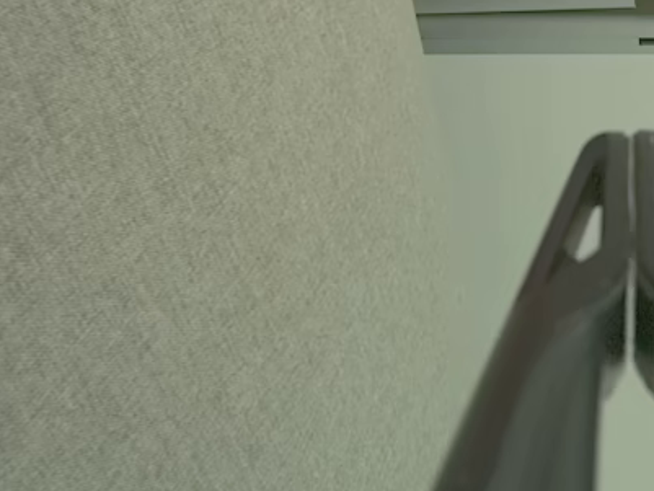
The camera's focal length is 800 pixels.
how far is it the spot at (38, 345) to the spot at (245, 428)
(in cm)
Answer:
about 9.1 centimeters
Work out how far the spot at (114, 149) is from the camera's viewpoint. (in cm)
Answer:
about 23.3 centimeters
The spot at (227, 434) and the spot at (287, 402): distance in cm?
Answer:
about 3.5 centimeters
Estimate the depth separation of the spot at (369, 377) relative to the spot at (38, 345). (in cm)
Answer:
about 15.2 centimeters
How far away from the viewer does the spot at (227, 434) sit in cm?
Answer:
about 28.4 centimeters
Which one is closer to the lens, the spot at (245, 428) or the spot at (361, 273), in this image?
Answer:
the spot at (245, 428)
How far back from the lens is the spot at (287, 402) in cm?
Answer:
about 31.5 centimeters
